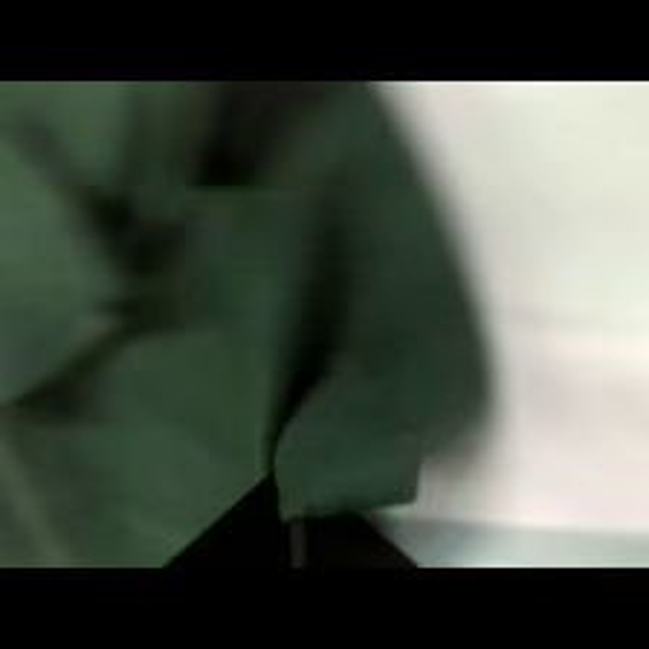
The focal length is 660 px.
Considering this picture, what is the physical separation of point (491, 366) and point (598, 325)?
0.027 metres

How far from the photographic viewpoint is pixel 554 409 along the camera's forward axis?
5.72 inches

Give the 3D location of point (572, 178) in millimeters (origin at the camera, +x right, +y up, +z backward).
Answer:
(56, 35, -128)

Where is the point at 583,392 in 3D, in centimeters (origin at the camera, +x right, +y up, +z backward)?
(6.3, -0.7, -13.9)

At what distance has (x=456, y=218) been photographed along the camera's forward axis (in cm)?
14.7

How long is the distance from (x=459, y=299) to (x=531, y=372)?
2.3 cm

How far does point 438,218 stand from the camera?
150 mm

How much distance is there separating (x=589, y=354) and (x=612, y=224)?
0.087 ft

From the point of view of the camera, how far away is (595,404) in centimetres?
13.8

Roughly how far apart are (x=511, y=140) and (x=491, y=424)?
0.212 ft

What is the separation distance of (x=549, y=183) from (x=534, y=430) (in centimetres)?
5.5

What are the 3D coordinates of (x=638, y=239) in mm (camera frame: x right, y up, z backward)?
(66, 22, -123)

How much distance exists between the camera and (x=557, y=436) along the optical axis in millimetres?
147

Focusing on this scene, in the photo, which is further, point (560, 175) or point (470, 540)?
point (470, 540)

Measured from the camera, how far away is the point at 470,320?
0.153 metres

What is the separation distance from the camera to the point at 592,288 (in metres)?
0.130

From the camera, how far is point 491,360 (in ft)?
0.501

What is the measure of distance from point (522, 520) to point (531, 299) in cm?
5.7

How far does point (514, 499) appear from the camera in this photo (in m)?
0.162
